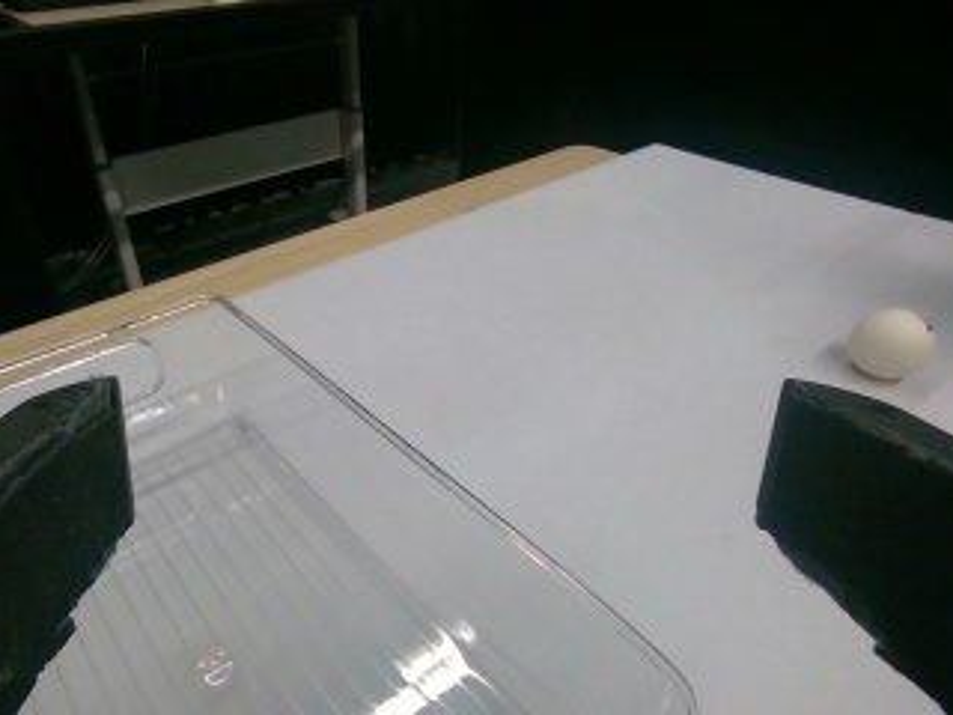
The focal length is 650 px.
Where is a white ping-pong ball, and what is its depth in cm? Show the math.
Position in the image: (894, 335)
Opposite edges: (891, 308), (891, 379)
Size in the image = 379 - 308 = 71 px
Physical size ≈ 4.1 cm
Distance from the camera = focal length × physical size / size in the image = 650 × 4.1 / 71 = 37.5 cm
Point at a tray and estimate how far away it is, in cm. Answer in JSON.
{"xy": [320, 585], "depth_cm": 27.5}
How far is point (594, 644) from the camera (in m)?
0.250
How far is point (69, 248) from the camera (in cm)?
181.6
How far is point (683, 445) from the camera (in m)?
0.340
